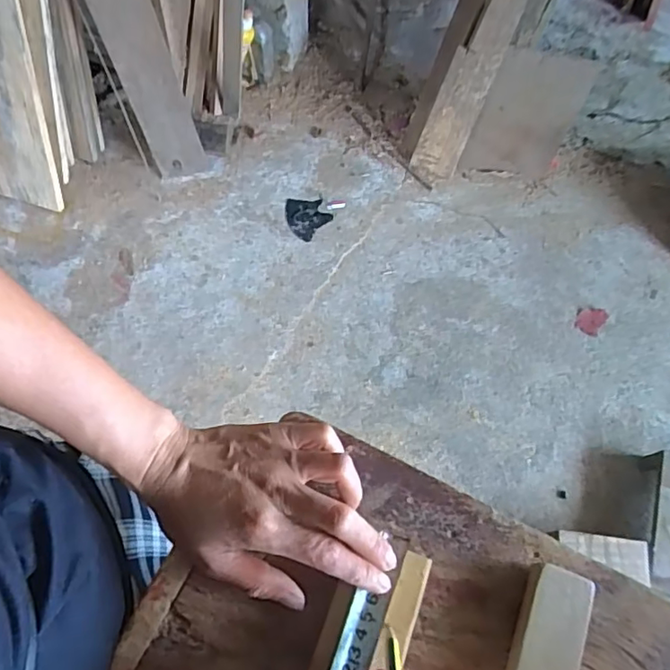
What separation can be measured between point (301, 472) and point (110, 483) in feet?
0.545

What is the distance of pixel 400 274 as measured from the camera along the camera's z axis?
1.398 meters

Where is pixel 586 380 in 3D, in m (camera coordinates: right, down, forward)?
(0.586, 0.106, 1.340)

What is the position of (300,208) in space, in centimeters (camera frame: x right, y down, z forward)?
(-8.7, -31.6, 143.7)

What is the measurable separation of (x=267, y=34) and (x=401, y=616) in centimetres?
146.9

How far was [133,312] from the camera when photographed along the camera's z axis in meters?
1.310

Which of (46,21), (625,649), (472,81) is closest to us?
(625,649)

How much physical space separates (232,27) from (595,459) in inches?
50.96

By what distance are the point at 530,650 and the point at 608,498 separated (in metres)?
1.003

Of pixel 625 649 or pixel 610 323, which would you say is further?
pixel 610 323

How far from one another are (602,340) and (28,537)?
134.0cm

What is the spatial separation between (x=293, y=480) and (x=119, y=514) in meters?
0.151

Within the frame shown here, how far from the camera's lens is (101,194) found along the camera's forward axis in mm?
1409

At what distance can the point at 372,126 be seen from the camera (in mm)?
1547

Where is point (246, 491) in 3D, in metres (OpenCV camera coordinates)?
(-0.052, 0.093, 0.341)

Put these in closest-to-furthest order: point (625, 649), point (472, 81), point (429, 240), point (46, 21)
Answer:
point (625, 649), point (46, 21), point (472, 81), point (429, 240)

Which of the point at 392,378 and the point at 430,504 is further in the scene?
the point at 392,378

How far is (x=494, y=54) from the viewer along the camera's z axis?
4.069ft

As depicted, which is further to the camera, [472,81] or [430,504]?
[472,81]

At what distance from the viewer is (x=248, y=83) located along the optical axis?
1559mm

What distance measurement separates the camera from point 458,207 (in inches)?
58.55

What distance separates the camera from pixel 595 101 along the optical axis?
57.85 inches

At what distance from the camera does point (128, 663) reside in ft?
1.116
